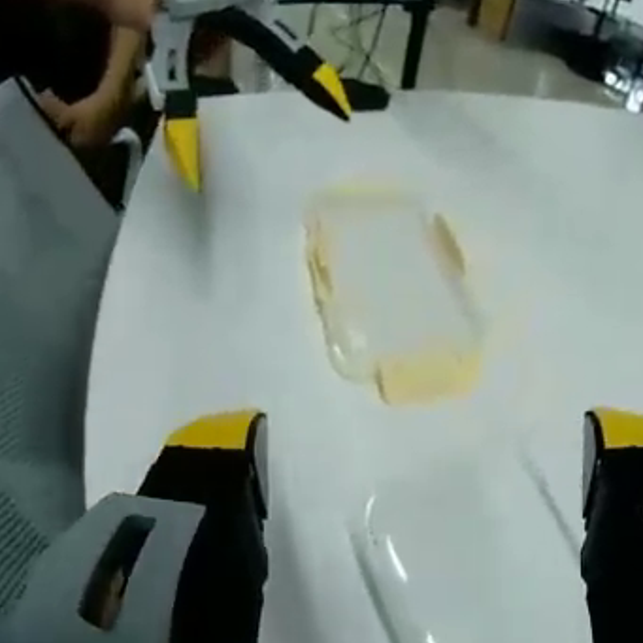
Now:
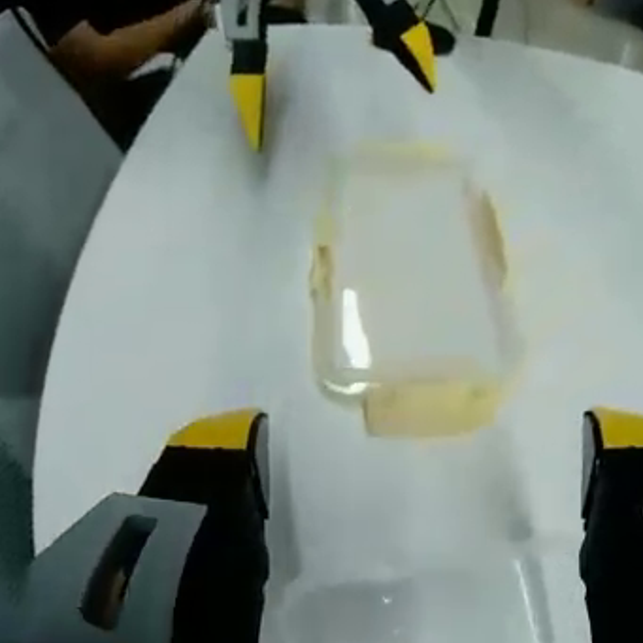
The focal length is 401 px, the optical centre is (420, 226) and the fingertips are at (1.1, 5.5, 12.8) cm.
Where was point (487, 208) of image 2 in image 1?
[443, 229]
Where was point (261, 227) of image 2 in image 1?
[257, 265]
